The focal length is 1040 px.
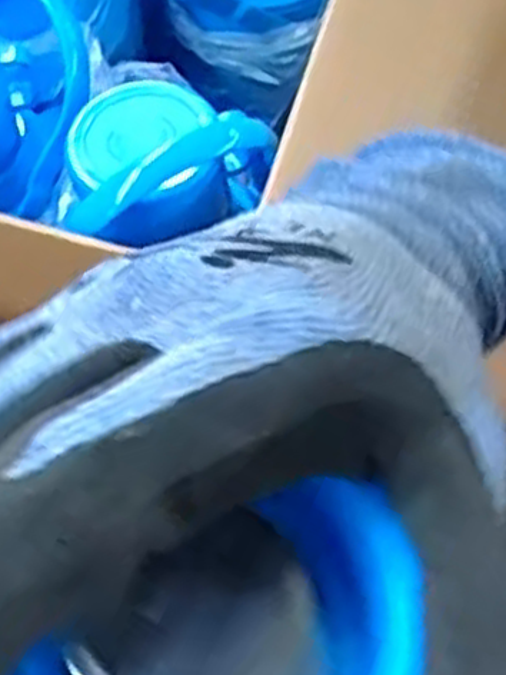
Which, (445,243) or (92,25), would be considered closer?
(445,243)

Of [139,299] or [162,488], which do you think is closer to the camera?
[162,488]

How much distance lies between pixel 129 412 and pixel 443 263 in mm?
94

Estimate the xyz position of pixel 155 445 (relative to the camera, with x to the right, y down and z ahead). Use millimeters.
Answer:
(-14, 15, 145)

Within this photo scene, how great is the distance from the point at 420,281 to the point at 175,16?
0.776m

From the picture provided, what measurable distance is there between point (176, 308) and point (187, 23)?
792 mm

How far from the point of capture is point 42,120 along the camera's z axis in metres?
0.781

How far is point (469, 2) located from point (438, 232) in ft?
3.131

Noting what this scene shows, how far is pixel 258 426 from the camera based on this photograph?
0.158 metres

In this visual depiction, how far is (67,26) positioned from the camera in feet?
2.353

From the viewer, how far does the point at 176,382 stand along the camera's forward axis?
15.3cm

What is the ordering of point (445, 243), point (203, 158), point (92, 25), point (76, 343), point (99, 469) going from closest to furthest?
1. point (99, 469)
2. point (76, 343)
3. point (445, 243)
4. point (203, 158)
5. point (92, 25)

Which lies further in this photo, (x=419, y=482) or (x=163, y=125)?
(x=163, y=125)

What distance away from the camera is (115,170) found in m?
0.651

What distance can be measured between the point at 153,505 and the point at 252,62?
819 mm

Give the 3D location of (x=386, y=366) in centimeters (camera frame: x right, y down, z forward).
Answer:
(2.2, 0.5, 18.0)

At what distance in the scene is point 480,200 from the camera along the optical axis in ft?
0.779

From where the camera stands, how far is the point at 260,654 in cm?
18.9

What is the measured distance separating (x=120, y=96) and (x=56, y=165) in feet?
0.311

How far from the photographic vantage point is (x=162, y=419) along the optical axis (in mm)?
147

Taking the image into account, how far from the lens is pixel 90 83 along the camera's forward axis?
754 millimetres

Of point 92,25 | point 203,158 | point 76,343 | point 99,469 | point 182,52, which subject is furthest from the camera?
point 182,52

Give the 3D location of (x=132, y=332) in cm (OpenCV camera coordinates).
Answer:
(-1.9, -0.1, 16.7)
